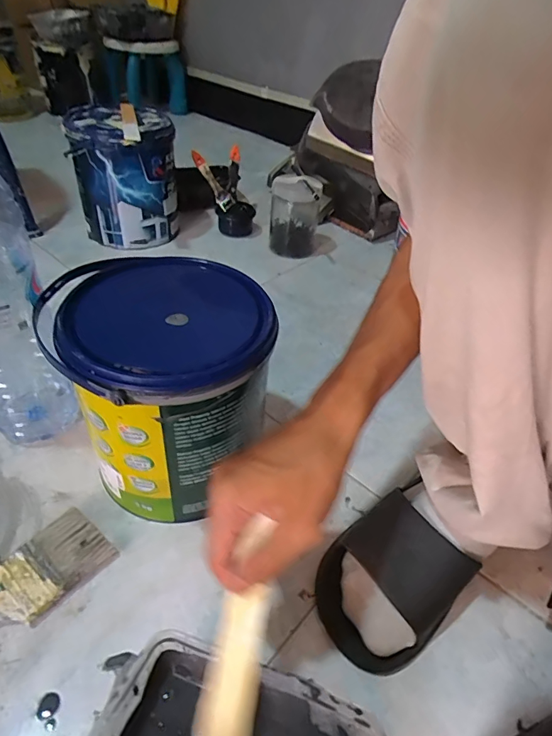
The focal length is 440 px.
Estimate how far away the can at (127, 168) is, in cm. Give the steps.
Edge pixels: (123, 103), (123, 250)
Actual span ≈ 26.8 cm
Span in pixels = 250 - 103 = 147 px
Distance = focal length × actual span / span in pixels = 440 × 26.8 / 147 = 80.2 cm
